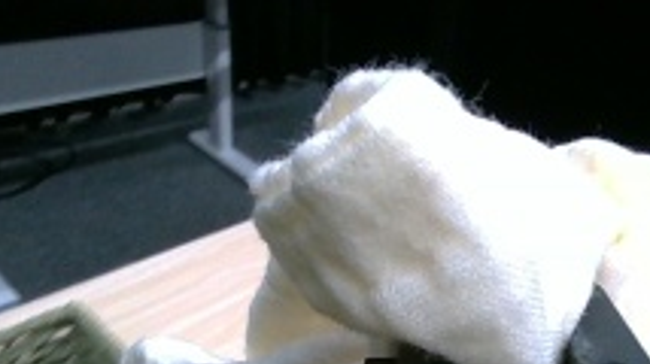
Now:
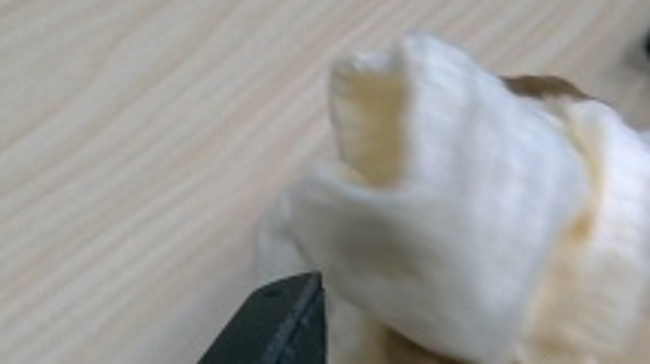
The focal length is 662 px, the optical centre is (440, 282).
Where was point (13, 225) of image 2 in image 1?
out of view
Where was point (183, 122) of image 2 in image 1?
out of view
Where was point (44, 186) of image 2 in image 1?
out of view
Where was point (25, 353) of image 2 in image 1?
out of view
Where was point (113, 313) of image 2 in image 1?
out of view
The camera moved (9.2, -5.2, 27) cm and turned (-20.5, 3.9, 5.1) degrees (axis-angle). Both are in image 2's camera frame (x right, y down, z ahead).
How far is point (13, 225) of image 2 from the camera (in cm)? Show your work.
Match in image 1: out of view, so can't triangulate
Estimated depth ≈ 17.1 cm
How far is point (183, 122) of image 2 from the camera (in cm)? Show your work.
Match in image 1: out of view, so can't triangulate
Estimated depth ≈ 20.0 cm
